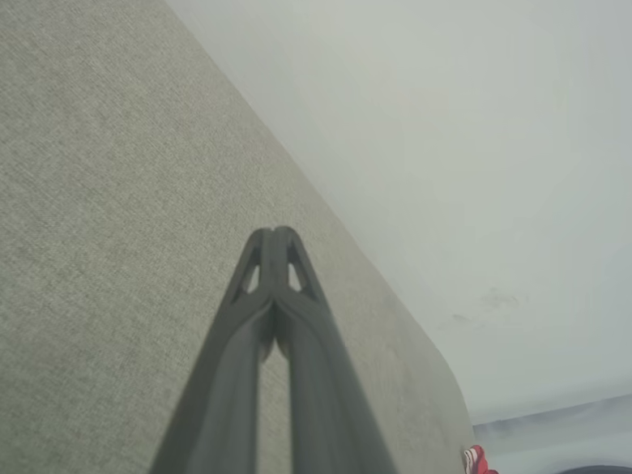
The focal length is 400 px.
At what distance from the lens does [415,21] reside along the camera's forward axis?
55.1 cm

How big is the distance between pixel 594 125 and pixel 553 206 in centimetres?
15.9

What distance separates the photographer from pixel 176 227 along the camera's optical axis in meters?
0.229

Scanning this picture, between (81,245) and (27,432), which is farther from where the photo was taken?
(81,245)

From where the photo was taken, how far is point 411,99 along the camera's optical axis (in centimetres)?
62.5

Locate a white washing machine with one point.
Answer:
(625, 459)

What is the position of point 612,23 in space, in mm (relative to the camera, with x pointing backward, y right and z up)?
(-541, 415, 299)

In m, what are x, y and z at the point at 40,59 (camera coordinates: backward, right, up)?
(-0.188, -0.142, 0.092)

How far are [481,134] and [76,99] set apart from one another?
0.616m

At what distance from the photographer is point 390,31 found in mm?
561

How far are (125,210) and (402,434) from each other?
310 millimetres

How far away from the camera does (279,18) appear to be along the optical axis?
1.835ft

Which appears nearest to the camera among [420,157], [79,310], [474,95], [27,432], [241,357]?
[241,357]

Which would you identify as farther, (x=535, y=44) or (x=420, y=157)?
(x=420, y=157)

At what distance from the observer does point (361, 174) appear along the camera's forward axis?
719 millimetres

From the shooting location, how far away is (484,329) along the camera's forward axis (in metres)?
0.975

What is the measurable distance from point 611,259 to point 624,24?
1.517 ft

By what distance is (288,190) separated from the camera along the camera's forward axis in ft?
1.207
